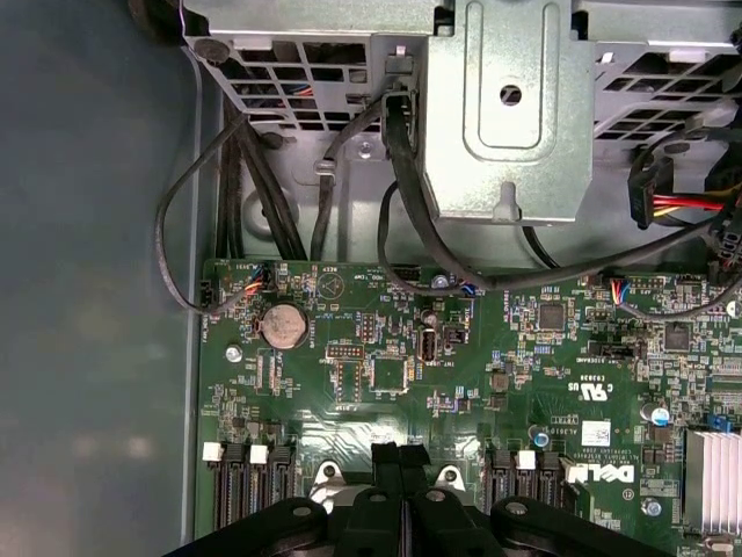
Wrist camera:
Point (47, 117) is 2.4 cm above the work surface.
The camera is 13.3 cm above the work surface.
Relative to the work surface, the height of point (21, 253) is 3.0 cm.
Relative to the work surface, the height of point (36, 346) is 2.4 cm.
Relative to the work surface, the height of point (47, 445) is 1.9 cm.
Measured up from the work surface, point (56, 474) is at 1.5 cm.
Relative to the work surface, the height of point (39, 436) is 2.2 cm.
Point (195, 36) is 0.0 cm above the work surface.
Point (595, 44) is 0.0 cm above the work surface.
